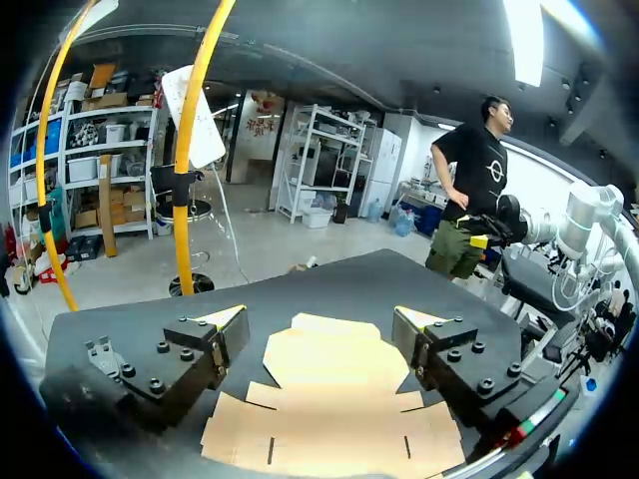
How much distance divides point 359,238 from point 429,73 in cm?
337.8

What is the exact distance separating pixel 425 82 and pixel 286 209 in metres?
3.74

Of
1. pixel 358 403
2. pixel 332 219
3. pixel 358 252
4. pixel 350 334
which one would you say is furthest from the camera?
pixel 332 219

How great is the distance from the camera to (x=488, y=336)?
0.40 m

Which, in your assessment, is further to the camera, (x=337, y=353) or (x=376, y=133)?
(x=376, y=133)

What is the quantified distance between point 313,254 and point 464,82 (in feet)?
13.56

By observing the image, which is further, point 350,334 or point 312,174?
point 312,174

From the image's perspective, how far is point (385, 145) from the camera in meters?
3.91

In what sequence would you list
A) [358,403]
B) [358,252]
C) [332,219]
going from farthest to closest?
[332,219] → [358,252] → [358,403]

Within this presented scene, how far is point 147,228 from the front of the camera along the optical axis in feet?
5.45

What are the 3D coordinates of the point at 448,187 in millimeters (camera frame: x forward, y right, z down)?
(1007, 714, -264)

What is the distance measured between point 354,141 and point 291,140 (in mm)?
1156

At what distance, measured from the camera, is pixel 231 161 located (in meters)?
2.98

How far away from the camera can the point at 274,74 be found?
284.3 centimetres

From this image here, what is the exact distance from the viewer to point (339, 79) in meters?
3.19

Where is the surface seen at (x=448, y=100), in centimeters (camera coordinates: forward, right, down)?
(337.2, 285.5, -300.2)

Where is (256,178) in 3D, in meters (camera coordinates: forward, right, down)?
(3.329, -1.091, -0.938)

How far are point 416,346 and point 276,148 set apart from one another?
11.638ft

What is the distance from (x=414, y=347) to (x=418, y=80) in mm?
4642

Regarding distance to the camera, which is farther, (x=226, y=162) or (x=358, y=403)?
(x=226, y=162)

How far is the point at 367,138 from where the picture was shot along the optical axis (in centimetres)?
393.6

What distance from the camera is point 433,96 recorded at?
3456mm

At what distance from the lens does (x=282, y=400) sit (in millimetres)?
228
